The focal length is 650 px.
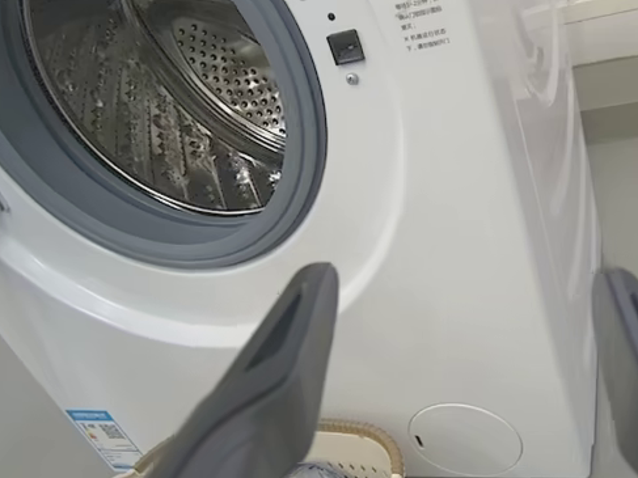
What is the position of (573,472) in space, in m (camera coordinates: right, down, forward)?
(0.225, 0.209, 0.563)

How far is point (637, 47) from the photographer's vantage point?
1120 millimetres

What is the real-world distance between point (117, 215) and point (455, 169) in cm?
33.2

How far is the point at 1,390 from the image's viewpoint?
1.141 meters

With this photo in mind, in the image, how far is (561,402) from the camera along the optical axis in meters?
0.516

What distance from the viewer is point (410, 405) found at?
1.909 ft

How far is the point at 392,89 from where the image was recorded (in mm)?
423

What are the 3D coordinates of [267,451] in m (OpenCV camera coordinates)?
(-0.005, 0.024, 0.078)

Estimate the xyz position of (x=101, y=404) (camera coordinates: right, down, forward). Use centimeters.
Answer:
(-22.5, 17.4, 75.9)

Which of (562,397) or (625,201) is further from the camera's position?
(625,201)

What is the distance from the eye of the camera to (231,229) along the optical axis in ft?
1.982

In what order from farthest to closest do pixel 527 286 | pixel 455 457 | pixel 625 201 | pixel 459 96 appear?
pixel 625 201 > pixel 455 457 > pixel 527 286 > pixel 459 96

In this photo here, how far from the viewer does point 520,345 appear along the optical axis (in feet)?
1.622

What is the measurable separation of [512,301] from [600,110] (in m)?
0.732

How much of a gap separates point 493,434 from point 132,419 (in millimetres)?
392

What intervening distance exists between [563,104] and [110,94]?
1.563ft

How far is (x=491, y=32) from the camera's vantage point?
1.271ft

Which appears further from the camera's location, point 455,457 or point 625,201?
point 625,201

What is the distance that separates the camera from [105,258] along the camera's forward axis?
637 mm

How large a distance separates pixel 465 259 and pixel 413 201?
60 mm

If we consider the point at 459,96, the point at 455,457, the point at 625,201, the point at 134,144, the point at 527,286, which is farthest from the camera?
the point at 625,201

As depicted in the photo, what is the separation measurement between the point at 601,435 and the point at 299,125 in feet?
1.394

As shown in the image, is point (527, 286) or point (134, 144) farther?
point (134, 144)
